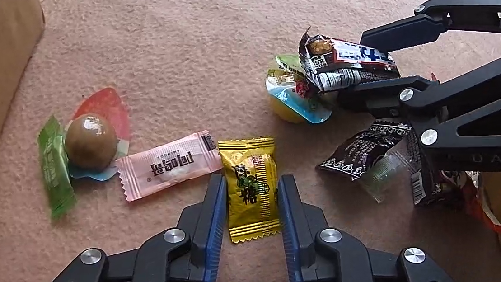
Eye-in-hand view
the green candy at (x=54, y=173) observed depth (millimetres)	102
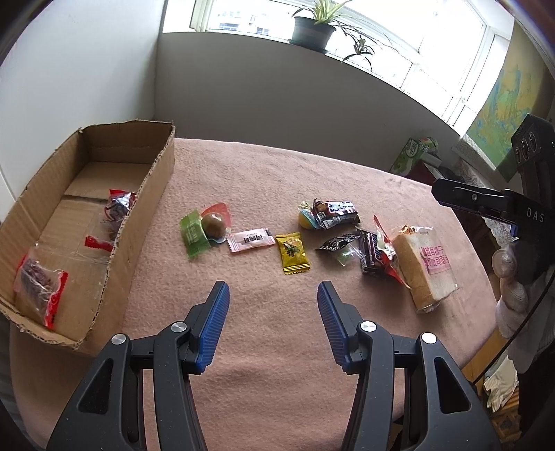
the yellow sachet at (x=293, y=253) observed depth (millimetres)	214
